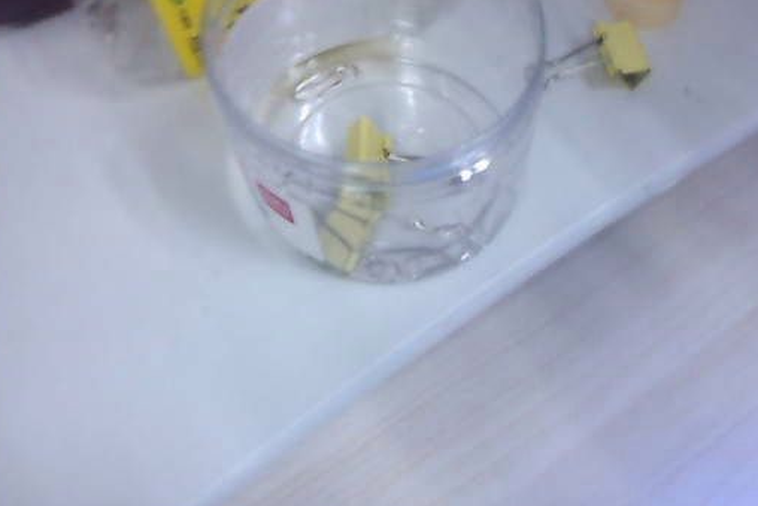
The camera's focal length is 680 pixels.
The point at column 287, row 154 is 0.061 m above the tabletop.
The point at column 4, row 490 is 0.000 m above the tabletop.
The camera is 0.215 m above the tabletop.
